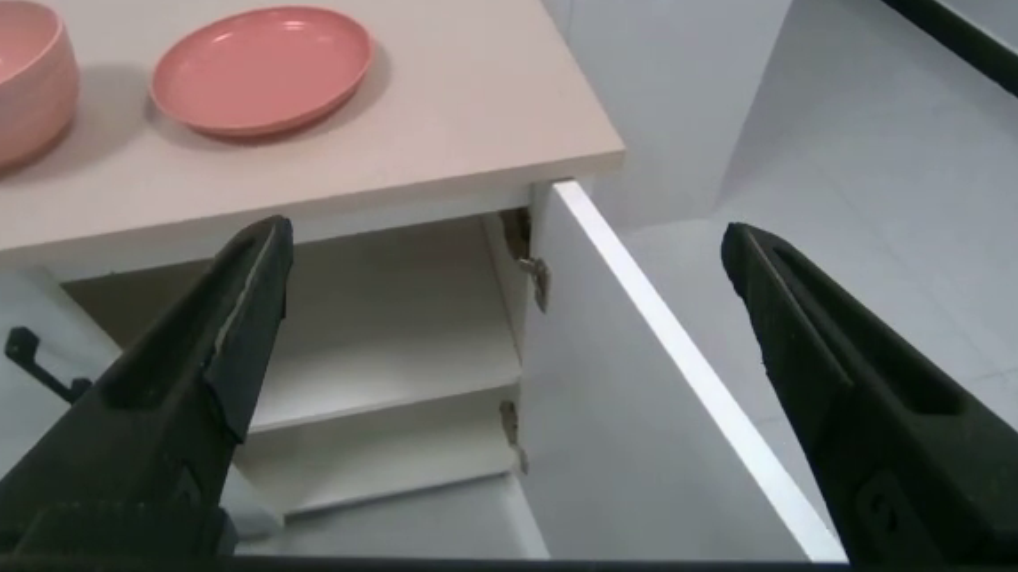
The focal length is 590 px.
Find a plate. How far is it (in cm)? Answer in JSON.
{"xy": [267, 68], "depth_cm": 50.2}
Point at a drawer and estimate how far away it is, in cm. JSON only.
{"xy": [448, 379], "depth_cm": 72.7}
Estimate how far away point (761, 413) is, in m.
1.162
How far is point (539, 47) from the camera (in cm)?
52.4
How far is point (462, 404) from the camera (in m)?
0.985
